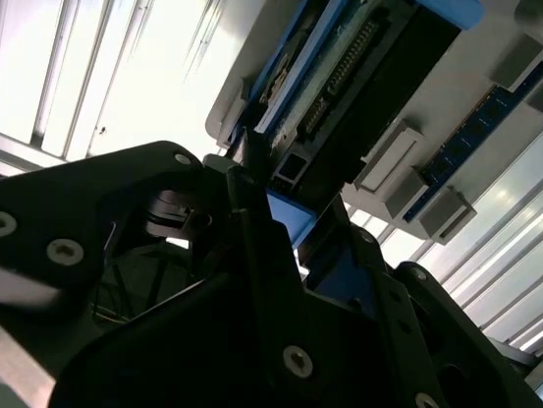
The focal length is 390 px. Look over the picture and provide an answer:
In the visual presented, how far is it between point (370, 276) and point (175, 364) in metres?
0.06

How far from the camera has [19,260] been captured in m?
0.06

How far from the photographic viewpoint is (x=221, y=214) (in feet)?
0.37

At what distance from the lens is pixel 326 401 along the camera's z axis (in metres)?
0.07

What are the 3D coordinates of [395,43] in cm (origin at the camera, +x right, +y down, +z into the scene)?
(3.1, -4.1, 9.8)

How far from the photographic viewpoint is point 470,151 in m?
0.26

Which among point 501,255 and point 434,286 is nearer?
point 434,286

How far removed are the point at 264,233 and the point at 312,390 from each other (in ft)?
0.13

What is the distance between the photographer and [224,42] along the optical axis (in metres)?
0.25

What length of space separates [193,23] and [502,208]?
0.911 feet

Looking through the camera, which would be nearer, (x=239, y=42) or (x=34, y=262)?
(x=34, y=262)

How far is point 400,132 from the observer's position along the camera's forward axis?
0.27 meters

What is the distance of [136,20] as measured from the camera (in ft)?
0.78

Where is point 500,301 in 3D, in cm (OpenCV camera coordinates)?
(21.9, 9.3, 38.1)

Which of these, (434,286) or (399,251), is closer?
(434,286)

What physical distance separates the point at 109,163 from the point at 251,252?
0.04 metres

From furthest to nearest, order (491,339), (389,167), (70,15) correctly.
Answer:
(491,339) > (389,167) > (70,15)

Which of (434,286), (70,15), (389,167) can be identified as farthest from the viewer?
(389,167)

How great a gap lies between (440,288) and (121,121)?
0.24 metres

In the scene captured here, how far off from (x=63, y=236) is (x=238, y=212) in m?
0.04

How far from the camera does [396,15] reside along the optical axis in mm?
98

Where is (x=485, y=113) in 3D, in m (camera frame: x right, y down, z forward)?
(0.140, -0.059, 0.256)

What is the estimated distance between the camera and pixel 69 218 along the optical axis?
0.07 meters
